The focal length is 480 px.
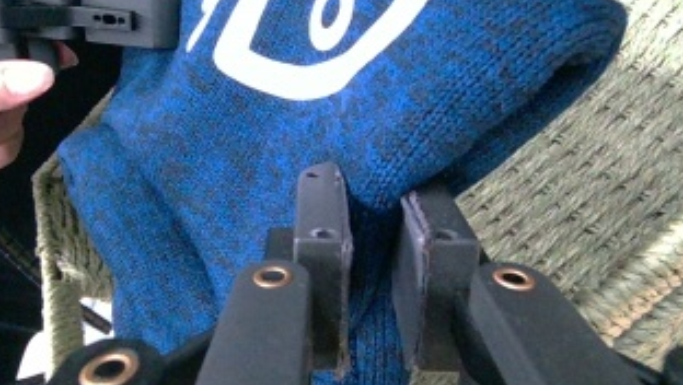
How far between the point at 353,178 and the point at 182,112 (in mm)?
100

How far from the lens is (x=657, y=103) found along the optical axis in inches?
8.97

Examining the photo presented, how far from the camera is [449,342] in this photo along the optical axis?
0.261 feet

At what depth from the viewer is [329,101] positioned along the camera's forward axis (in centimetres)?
11.3

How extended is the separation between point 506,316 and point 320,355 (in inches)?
1.21

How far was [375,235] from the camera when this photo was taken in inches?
3.73

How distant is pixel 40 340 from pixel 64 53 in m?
1.25

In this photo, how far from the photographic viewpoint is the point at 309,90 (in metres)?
0.12

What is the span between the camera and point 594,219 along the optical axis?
223mm

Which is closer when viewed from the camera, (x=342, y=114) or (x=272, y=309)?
(x=272, y=309)

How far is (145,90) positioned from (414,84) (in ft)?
0.49

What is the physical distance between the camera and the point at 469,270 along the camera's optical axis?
7.5 centimetres

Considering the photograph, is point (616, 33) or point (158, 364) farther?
point (616, 33)

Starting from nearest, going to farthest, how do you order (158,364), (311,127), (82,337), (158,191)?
(158,364) < (311,127) < (158,191) < (82,337)

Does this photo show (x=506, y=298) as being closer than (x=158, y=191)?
Yes

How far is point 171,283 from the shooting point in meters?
0.15

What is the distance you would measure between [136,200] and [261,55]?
0.07 m

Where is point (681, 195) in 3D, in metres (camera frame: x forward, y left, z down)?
(0.209, -0.144, 0.001)

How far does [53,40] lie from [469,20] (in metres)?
0.20

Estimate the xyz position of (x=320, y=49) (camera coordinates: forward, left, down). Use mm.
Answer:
(124, 6, -38)

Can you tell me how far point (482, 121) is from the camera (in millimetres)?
87

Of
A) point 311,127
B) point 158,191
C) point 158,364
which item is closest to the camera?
point 158,364

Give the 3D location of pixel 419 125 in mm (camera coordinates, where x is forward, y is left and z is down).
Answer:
(87, -14, -12)
